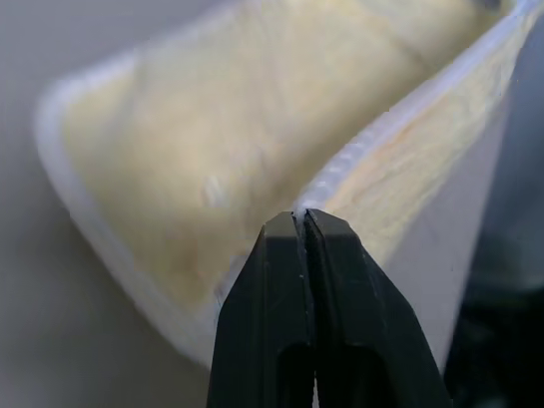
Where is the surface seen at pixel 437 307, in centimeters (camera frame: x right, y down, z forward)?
(8.0, 5.0, 19.1)

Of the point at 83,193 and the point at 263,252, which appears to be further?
the point at 83,193

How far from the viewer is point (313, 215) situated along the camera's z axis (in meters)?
0.089

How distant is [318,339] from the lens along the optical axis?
0.066 metres

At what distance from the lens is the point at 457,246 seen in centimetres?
21.6

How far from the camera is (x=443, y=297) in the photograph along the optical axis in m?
0.195

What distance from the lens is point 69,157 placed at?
15.8 centimetres

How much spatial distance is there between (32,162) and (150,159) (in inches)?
1.80

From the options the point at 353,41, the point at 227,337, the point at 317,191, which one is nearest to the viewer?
the point at 227,337

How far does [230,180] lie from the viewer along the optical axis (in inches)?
6.86

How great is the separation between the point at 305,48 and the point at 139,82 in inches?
4.10

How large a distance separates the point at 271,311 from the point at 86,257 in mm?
103

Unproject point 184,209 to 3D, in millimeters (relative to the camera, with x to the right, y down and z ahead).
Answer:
(-36, 2, 161)

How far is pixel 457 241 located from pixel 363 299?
0.176 m

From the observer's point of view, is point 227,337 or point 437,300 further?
point 437,300

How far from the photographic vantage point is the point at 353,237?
0.078 metres

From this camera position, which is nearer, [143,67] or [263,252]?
[263,252]

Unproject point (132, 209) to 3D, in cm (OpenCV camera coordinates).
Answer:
(-5.6, 0.2, 15.5)

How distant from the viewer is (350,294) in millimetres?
65

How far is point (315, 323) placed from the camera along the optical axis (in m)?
0.068

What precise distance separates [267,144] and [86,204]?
0.086 m

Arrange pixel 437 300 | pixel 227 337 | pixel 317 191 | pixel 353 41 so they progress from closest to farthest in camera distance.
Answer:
pixel 227 337 → pixel 317 191 → pixel 437 300 → pixel 353 41

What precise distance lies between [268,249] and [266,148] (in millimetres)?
119
